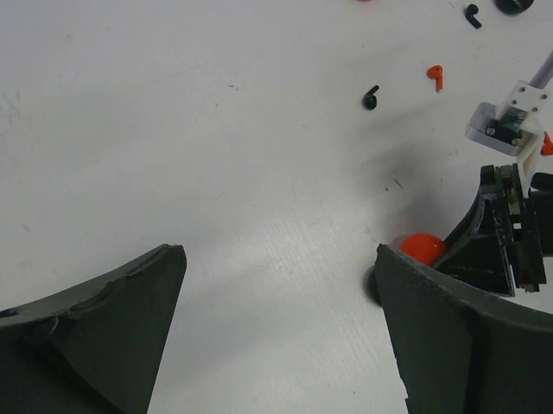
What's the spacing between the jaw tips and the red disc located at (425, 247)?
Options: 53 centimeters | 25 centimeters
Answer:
25 centimeters
